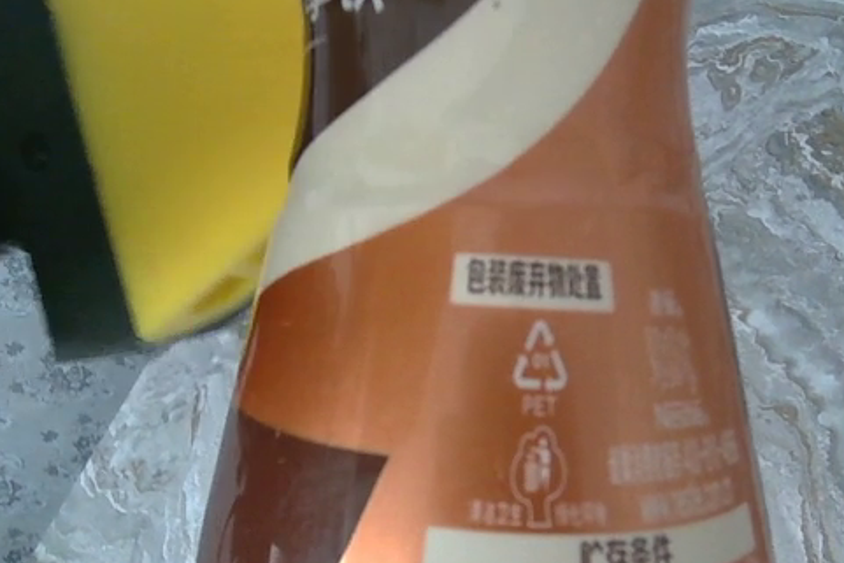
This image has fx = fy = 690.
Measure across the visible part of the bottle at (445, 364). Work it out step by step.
Physical size ≈ 4.4 cm
Edges: (243, 364), (736, 364)
Size in the image = 736 − 243 = 493 px
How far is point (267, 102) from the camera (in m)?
0.096
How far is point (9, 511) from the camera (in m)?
0.601
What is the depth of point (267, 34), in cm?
9.5
